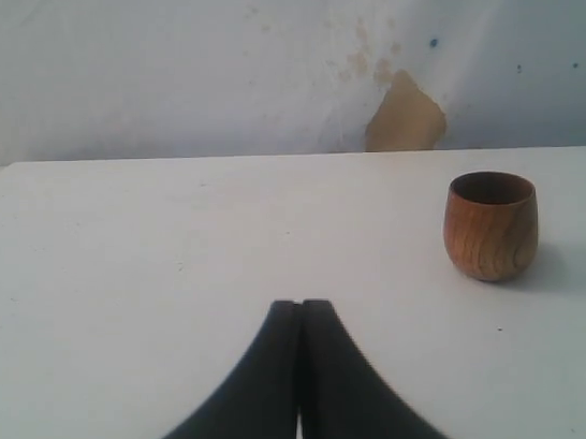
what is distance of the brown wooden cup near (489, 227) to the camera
41.8 cm.
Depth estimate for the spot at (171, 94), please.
78.5 cm.
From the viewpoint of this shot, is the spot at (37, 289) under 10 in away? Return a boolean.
False
